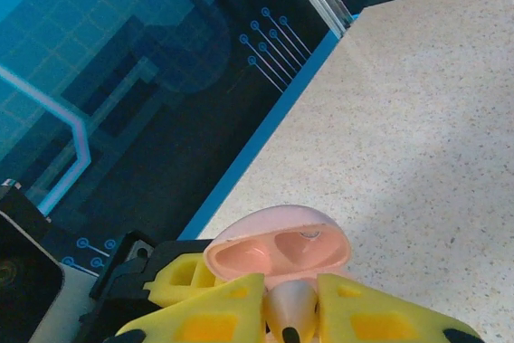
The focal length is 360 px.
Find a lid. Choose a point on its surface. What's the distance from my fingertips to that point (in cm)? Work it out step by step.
Where the fingertips would meet: at (291, 292), depth ≈ 9.3 cm
Lid: at (283, 242), depth ≈ 10.8 cm
Ahead = object depth − fingertip depth = 10.8 − 9.3 = 1.5 cm
Right of the fingertips ≈ -0.2 cm
Down from the fingertips ≈ -1.0 cm
Distance = √(ahead² + right² + down²) = √(1.5² + (-0.2)² + (-1.0)²) = 1.8 cm
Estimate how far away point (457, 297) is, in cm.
28.8
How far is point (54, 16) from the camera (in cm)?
52.3
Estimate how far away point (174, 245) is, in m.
0.145
